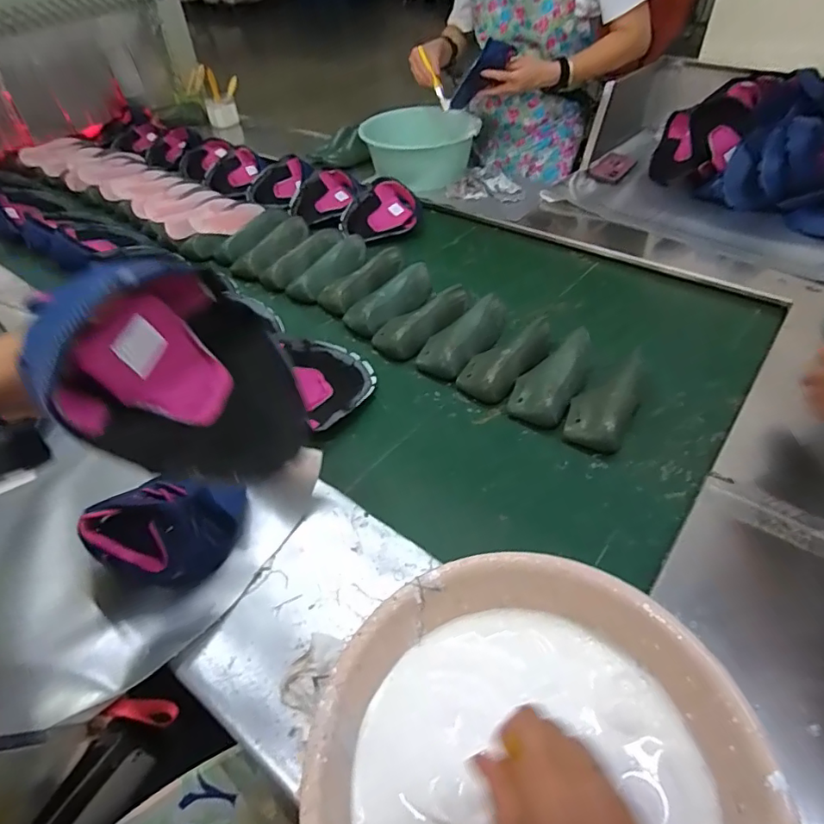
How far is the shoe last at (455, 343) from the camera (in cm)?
89.1
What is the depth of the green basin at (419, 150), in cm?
135.8
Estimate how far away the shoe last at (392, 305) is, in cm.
96.0
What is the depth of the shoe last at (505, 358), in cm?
84.1
